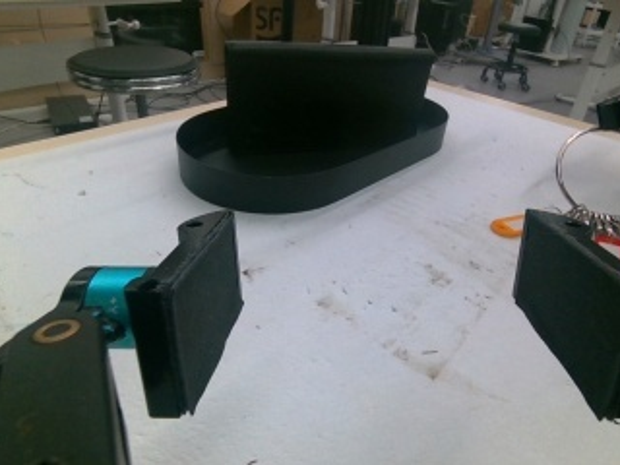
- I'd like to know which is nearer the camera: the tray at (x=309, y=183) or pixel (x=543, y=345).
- Pixel (x=543, y=345)
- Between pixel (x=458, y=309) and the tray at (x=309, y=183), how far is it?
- 0.133 m
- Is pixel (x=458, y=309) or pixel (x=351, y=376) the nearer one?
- Pixel (x=351, y=376)
